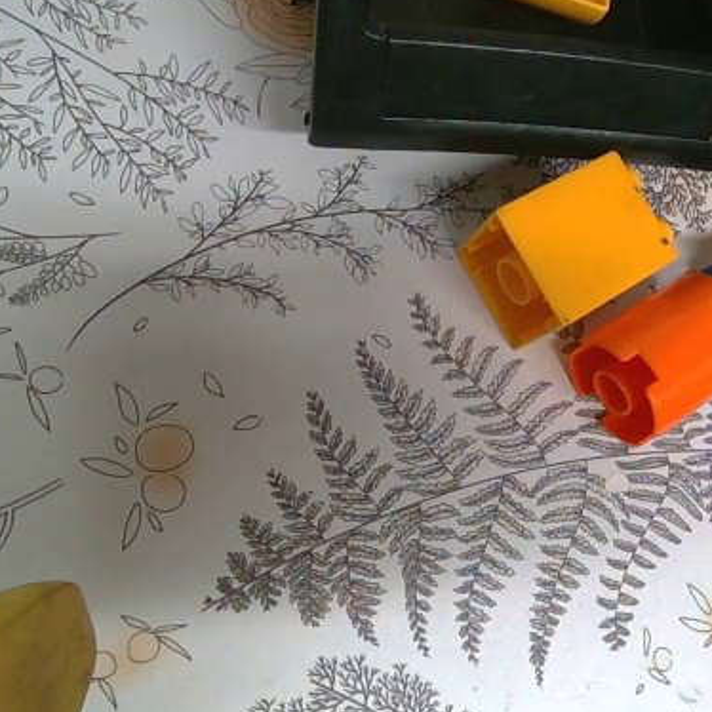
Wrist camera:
Getting the TCP in line with the yellow brick at column 568, row 244 takes 27 mm to the right and 15 mm up.
The scene depth at the yellow brick at column 568, row 244 is 176 mm.
The axial distance from the jaws to the orange brick at column 667, row 355 is 91 mm.
Relative to the jaws, the side-to-side position of the orange brick at column 667, row 355 is 52 mm to the right.
